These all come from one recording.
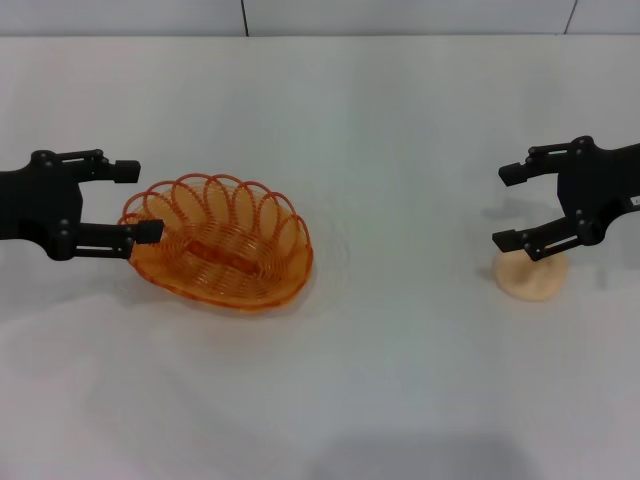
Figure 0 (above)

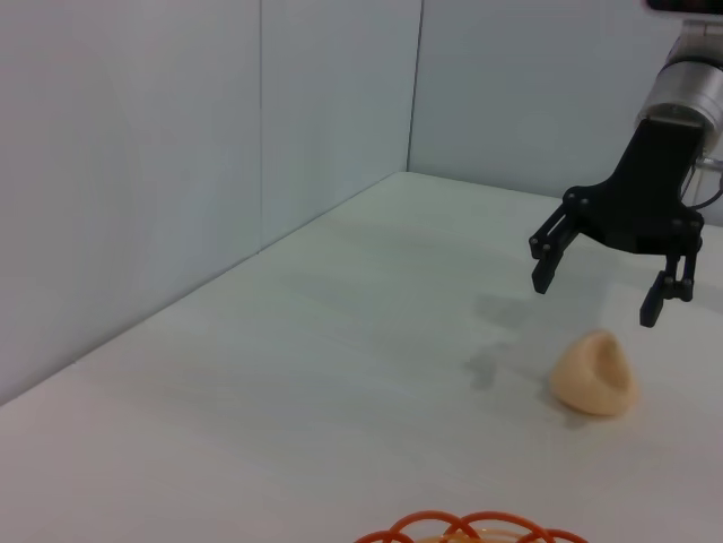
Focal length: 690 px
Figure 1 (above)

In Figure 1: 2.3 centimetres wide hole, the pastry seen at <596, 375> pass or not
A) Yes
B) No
B
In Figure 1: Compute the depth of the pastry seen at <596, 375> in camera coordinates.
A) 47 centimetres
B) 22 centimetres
A
